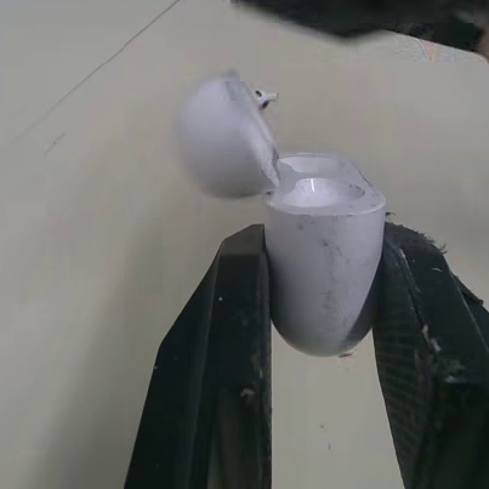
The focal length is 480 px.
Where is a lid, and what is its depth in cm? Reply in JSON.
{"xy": [226, 143], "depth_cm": 7.3}
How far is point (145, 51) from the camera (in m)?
0.442
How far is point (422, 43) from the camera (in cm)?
71.3
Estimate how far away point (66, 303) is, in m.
0.215
